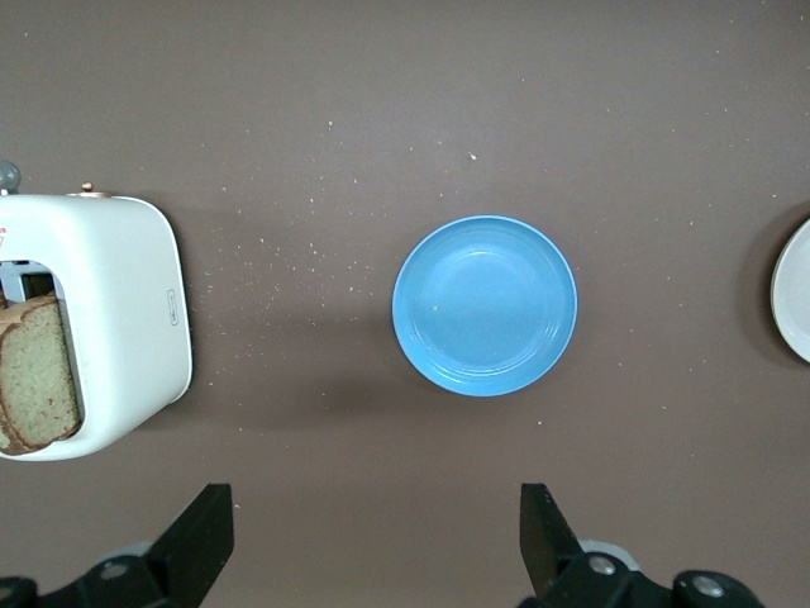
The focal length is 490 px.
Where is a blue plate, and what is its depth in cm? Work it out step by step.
Location: (485, 291)
Endpoints: (392, 305), (576, 305)
Apparent span = 576 - 392 = 184 px
True span ≈ 19.8 cm
Depth = focal length * true span / apparent span = 490 * 19.8 / 184 = 52.7 cm
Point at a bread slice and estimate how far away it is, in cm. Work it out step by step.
Location: (38, 392)
Endpoints: (39, 297), (39, 449)
Apparent span = 449 - 297 = 152 px
True span ≈ 11.5 cm
Depth = focal length * true span / apparent span = 490 * 11.5 / 152 = 37.1 cm
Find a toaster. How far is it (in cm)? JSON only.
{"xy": [103, 250], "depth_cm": 40.5}
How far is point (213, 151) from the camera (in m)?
0.521
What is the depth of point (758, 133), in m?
0.515
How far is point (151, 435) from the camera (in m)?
0.580
